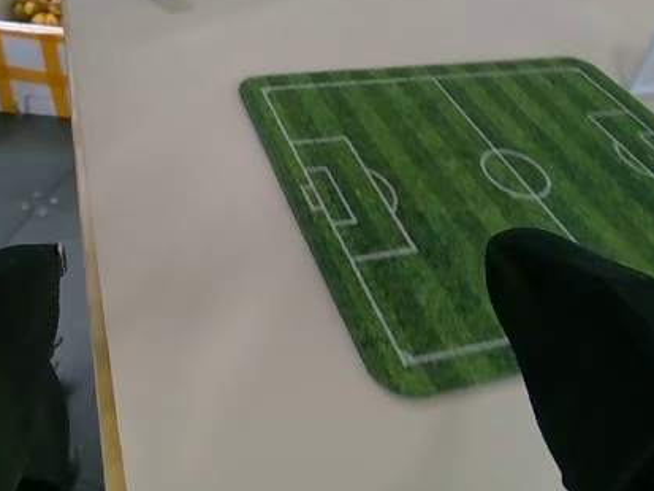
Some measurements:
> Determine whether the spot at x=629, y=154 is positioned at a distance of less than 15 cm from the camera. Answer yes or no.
No.
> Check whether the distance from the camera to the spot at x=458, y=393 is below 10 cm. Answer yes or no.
No.
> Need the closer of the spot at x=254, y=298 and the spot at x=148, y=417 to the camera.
The spot at x=148, y=417.
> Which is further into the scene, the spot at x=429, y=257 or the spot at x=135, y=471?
The spot at x=429, y=257.
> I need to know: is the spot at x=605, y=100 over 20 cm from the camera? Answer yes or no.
Yes.
